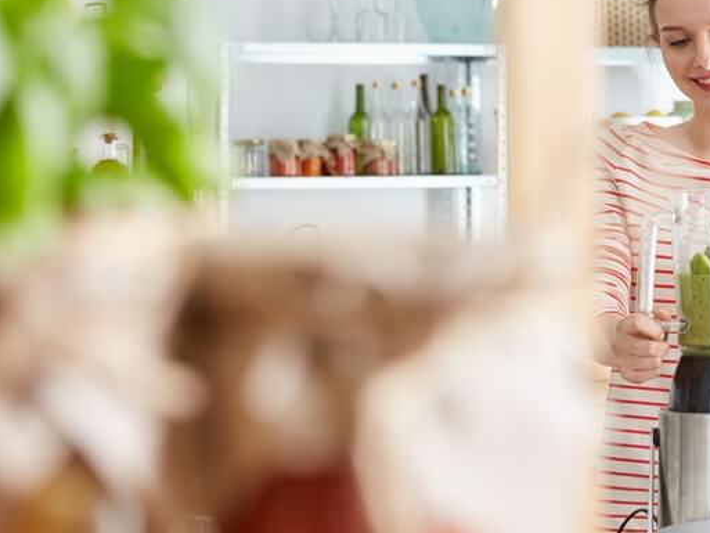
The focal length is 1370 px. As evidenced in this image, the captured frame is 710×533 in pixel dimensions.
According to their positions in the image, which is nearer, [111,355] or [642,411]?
[111,355]

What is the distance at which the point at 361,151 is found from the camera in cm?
430

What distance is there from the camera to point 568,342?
1.12 feet

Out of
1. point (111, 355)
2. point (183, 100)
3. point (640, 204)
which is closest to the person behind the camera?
point (111, 355)

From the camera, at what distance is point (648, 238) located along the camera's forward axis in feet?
6.32

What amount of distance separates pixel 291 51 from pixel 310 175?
0.38 meters

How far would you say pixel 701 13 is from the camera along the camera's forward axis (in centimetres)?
221

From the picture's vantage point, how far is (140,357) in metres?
0.30

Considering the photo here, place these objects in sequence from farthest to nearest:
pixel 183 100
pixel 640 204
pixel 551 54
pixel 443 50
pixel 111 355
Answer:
pixel 443 50 > pixel 640 204 > pixel 183 100 > pixel 551 54 > pixel 111 355

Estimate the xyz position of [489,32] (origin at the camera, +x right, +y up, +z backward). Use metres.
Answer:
(0.40, 0.70, -4.10)

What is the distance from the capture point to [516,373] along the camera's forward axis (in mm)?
328

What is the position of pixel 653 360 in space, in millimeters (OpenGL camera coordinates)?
(423, -133, -1932)

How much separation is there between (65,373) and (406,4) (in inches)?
171

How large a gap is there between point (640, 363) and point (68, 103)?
171 centimetres

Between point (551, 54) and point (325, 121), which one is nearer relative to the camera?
point (551, 54)

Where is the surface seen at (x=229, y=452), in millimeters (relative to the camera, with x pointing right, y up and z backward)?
(-29, -43, -324)

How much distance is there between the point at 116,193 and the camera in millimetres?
324

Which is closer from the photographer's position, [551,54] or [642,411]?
[551,54]

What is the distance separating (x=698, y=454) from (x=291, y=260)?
143 cm

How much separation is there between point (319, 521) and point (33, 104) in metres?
0.12

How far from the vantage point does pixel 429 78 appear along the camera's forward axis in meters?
4.56

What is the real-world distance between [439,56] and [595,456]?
13.0 feet

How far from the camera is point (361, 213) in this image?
445cm
